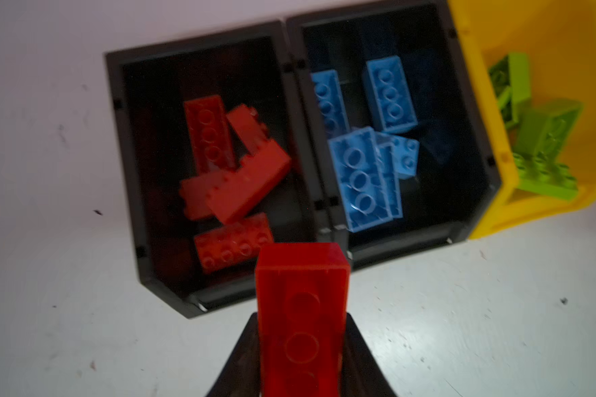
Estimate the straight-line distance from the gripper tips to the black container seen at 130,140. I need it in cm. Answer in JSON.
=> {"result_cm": 14.5}
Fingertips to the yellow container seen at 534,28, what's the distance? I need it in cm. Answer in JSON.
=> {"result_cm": 31.3}
